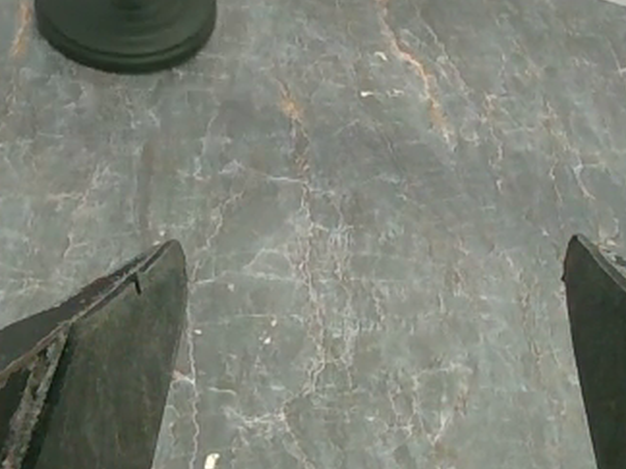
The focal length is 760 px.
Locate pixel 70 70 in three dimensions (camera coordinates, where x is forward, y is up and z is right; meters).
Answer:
(0.465, 0.100, -0.146)

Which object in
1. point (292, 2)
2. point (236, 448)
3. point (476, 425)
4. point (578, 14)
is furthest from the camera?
point (578, 14)

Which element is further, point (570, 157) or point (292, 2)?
point (292, 2)

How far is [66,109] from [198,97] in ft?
0.251

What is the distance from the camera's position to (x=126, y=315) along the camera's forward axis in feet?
0.394

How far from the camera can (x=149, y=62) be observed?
472mm

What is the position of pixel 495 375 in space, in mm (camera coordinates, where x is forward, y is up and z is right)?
(389, -72, 94)

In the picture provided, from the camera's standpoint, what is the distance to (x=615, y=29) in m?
0.628

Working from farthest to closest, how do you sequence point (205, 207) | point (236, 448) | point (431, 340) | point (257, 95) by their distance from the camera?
point (257, 95) > point (205, 207) > point (431, 340) > point (236, 448)

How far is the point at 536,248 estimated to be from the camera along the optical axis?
17.66 inches

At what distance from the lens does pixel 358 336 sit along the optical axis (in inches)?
15.26

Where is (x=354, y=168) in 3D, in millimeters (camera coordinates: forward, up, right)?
(460, 40, 26)

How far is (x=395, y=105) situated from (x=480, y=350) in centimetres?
18.7

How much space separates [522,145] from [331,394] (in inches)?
9.32

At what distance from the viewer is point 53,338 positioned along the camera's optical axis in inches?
3.96

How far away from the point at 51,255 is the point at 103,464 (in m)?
0.288

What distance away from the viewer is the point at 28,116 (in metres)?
0.436

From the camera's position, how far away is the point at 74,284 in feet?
1.235

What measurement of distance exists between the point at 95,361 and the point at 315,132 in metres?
0.376

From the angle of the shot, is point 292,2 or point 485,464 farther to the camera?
point 292,2

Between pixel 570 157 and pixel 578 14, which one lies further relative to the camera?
pixel 578 14

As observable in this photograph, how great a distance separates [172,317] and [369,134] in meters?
0.352

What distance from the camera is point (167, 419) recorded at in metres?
0.343
